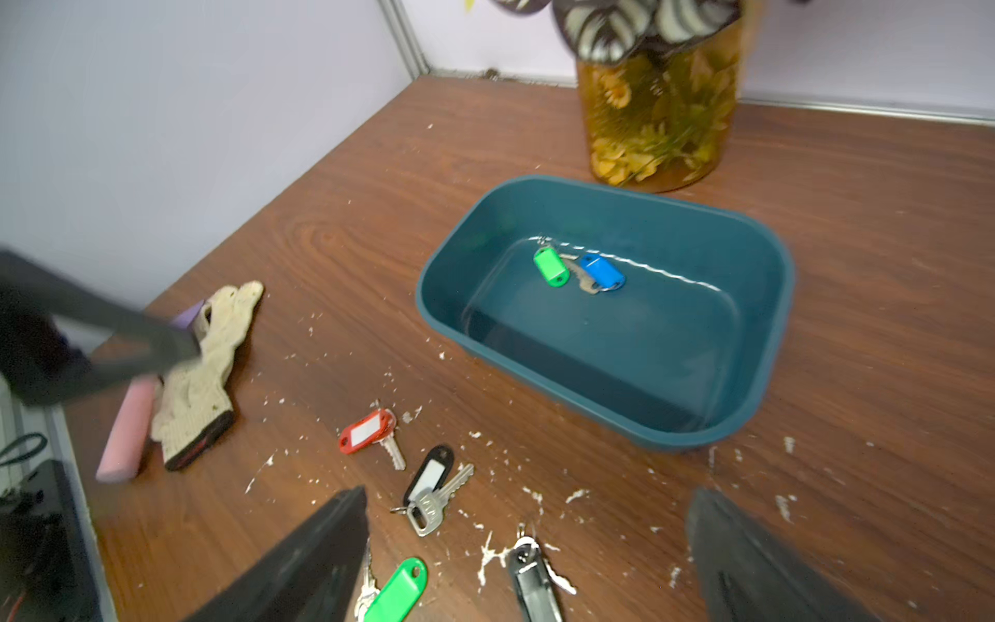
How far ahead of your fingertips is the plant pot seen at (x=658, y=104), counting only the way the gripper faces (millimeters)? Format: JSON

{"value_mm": 285}

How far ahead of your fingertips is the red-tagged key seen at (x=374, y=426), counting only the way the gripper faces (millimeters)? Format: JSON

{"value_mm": 162}

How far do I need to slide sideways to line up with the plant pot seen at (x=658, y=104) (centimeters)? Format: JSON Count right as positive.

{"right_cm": 12.6}

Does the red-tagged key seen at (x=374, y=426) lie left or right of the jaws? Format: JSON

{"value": "left"}

